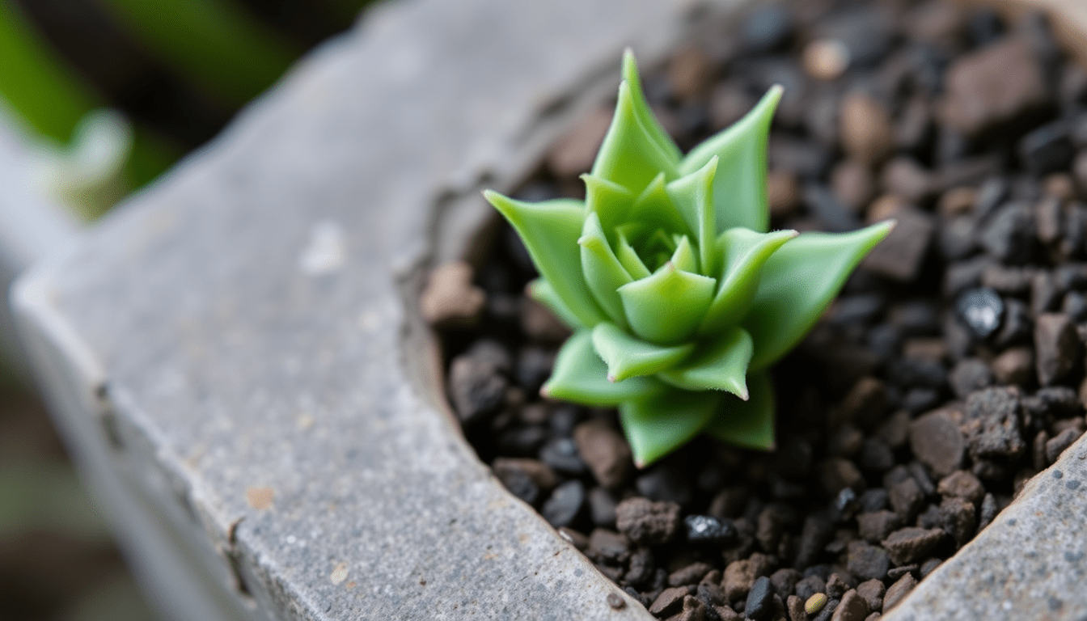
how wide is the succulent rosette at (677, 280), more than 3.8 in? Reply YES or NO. NO
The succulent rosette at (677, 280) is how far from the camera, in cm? The camera is separated from the succulent rosette at (677, 280) by 17.0 cm.
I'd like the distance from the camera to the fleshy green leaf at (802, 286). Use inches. The estimated depth of the fleshy green leaf at (802, 286) from the camera is 7.2 in.
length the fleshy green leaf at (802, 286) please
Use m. Based on the photo, the length of the fleshy green leaf at (802, 286) is estimated at 0.026 m.
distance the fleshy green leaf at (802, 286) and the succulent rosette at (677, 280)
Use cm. The distance separating the fleshy green leaf at (802, 286) and the succulent rosette at (677, 280) is roughly 2.2 cm.
